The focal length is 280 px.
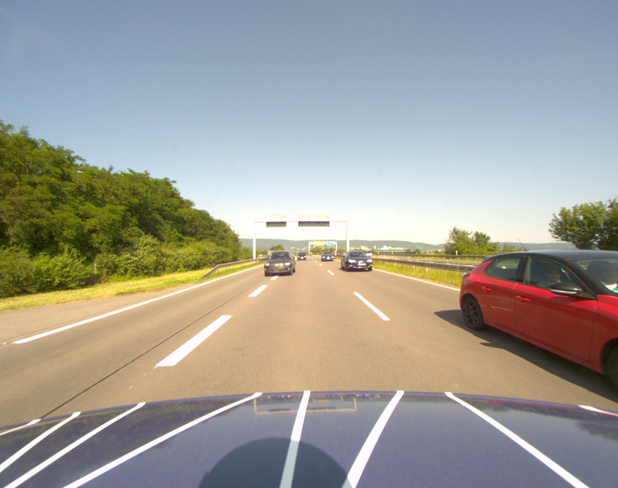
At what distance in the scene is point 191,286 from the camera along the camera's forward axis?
14.4 metres

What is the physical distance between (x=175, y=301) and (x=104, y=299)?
11.5 feet

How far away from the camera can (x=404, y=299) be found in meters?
8.86

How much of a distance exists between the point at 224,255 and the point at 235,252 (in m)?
4.55

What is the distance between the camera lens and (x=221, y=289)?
42.0ft

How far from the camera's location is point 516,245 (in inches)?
1503

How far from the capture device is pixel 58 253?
1974 cm

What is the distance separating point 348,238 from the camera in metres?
45.6

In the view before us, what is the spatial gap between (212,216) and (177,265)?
763 inches

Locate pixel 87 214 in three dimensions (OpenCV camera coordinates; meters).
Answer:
(-18.02, -2.40, 22.34)

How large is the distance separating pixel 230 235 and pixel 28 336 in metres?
48.6

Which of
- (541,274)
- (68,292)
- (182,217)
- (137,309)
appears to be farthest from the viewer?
(182,217)

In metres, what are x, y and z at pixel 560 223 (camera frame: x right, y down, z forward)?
(23.02, -1.86, 25.55)

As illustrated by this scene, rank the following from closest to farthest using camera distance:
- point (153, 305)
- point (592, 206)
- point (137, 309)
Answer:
1. point (137, 309)
2. point (153, 305)
3. point (592, 206)

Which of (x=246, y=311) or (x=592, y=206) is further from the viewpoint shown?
(x=592, y=206)

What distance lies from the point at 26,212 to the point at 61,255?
11.9ft

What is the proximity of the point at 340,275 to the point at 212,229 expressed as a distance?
3287 cm

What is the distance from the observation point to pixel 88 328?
662 centimetres

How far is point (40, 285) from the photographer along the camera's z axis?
15727 millimetres

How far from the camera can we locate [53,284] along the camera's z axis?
16.4 m

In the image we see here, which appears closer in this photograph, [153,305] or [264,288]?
[153,305]

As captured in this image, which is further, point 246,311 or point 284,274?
point 284,274

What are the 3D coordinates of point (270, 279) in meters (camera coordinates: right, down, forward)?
(-2.37, 2.18, 16.67)
